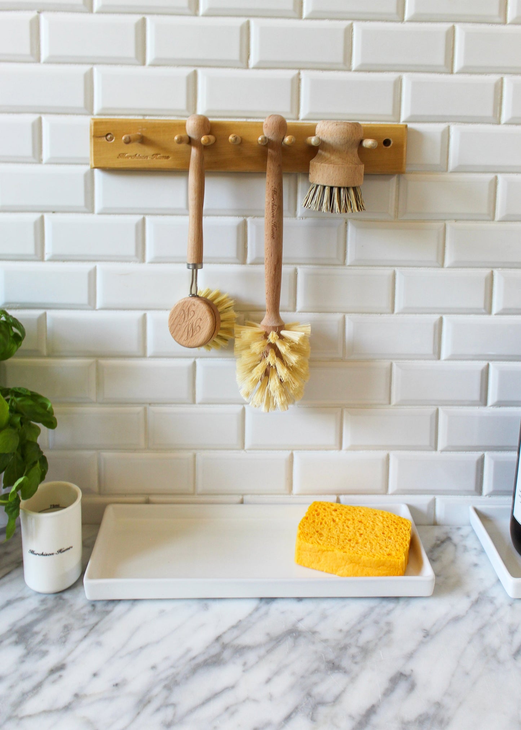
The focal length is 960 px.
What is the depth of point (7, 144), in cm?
96.7
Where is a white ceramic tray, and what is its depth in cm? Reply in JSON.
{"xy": [226, 554], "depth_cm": 98.8}
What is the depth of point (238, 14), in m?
0.949
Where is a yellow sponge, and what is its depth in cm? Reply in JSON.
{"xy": [353, 541], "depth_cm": 96.2}
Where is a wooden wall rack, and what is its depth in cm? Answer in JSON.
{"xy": [228, 147], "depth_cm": 95.0}
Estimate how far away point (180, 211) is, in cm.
98.4
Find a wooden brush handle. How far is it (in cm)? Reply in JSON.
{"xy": [273, 220], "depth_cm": 93.6}
